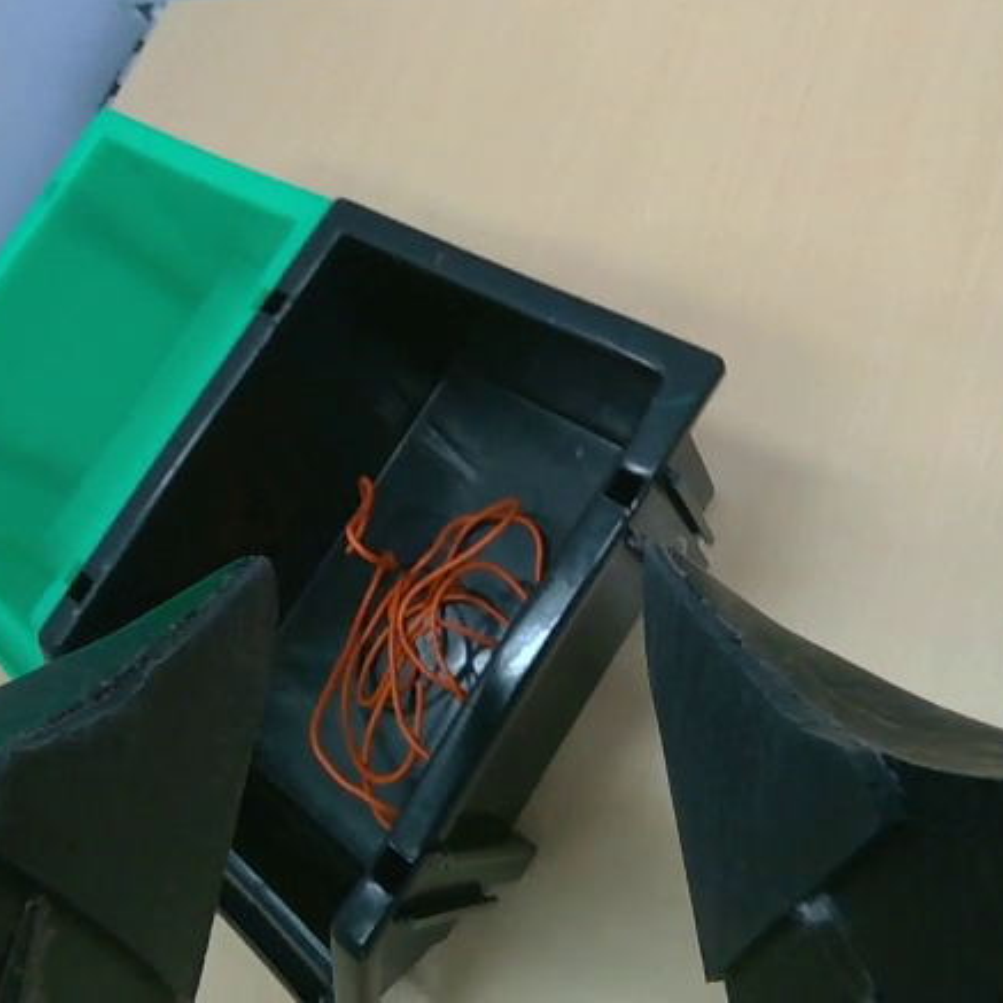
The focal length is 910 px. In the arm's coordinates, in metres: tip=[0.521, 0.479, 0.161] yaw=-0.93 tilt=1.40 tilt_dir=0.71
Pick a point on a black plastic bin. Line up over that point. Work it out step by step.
Black plastic bin: pixel (400, 361)
Spot straight below the gripper: (540, 643)
Gap right in the image ≈ -0.056 m
Gap up in the image ≈ 0.108 m
Image right, in the arm's axes = (cos(yaw), sin(yaw)) = (cos(-0.93), sin(-0.93)) = (0.598, -0.802)
Image up, in the arm's axes = (-sin(yaw), cos(yaw)) = (0.802, 0.598)
Move = gap right × image right + gap up × image up = -0.056 × (0.598, -0.802) + 0.108 × (0.802, 0.598) = (0.053, 0.109) m
Goal = tip + move = (0.521, 0.479) + (0.053, 0.109) = (0.574, 0.588) m
Distance to move = √(0.053² + 0.109²) = 0.121 m
Lined up before the move (within 0.02 m)? 0.121 ≥ 0.02, so no
